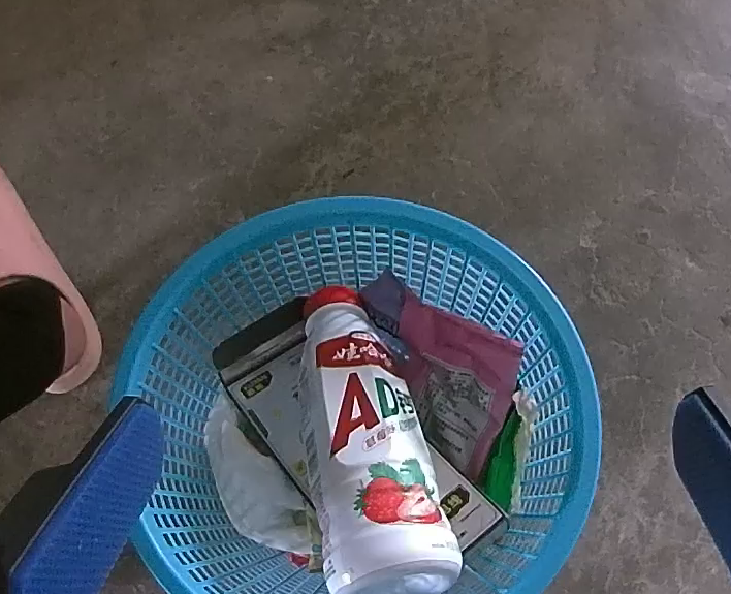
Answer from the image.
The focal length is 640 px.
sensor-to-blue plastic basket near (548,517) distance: 12.1 inches
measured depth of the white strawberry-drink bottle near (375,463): 11.9 inches
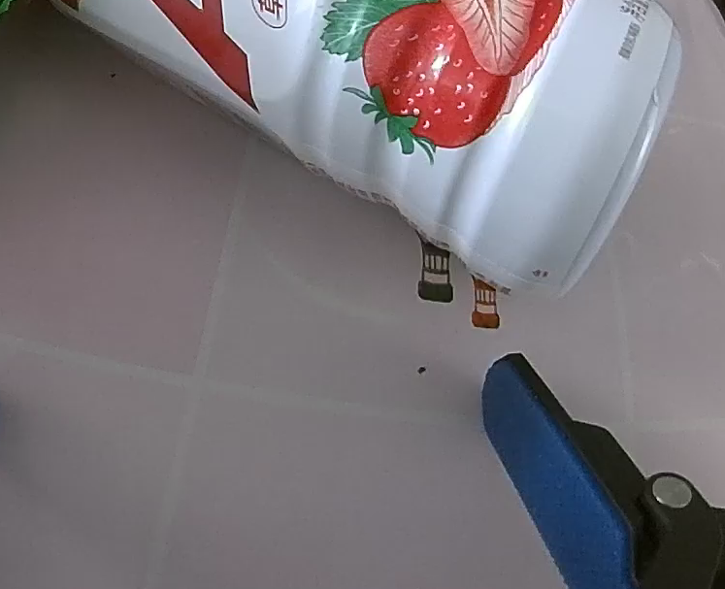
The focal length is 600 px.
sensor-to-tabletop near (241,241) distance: 5.2 inches
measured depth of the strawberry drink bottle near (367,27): 3.6 inches
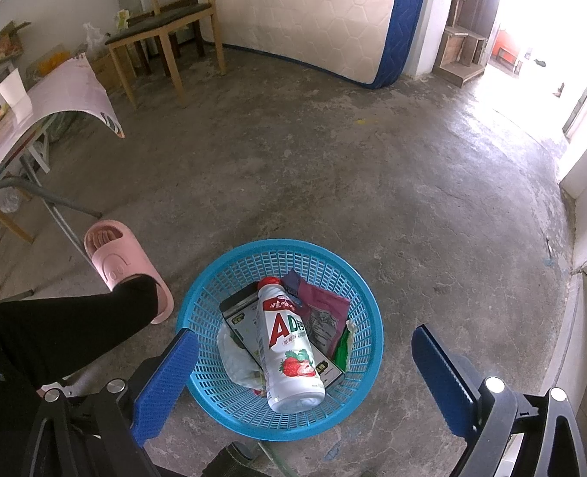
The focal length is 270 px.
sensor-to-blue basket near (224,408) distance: 10.4 inches
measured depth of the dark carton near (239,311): 15.8 inches
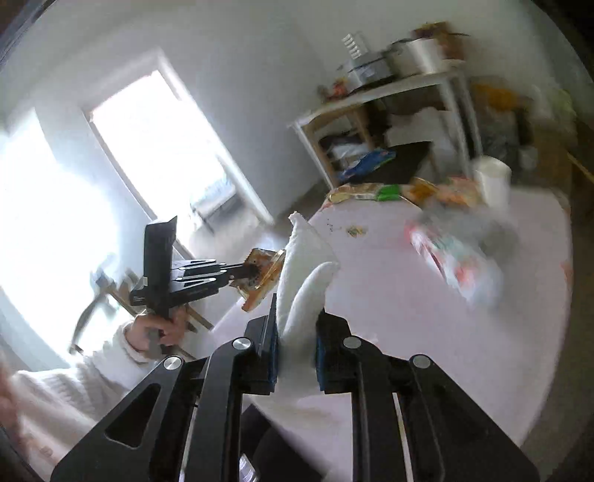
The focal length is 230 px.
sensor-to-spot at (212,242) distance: 95.7 inches
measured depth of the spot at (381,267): 15.3 inches
